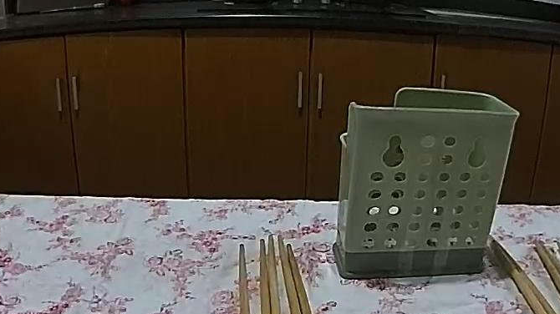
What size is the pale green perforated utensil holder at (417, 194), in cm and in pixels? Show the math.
Actual span ≈ 15.4 cm
Opposite edges: (419, 275), (432, 89)
Span in pixels = √((432 - 419)² + (275 - 89)²) = 186 px
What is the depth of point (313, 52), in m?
1.46
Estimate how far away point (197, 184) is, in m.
1.62
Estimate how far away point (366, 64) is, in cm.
147.1
